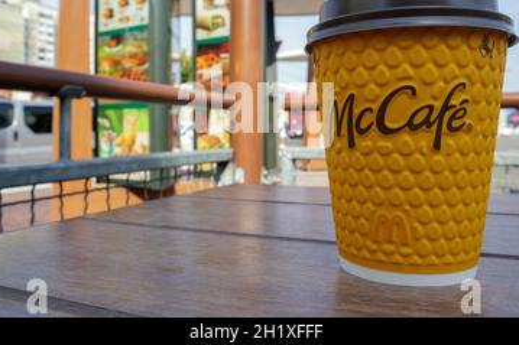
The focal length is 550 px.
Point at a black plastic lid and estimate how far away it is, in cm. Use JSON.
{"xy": [412, 7], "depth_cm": 21.7}
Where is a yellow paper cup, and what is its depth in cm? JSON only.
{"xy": [412, 127], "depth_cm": 22.2}
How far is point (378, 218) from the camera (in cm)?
23.0
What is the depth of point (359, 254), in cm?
23.9
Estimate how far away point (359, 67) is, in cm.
22.9
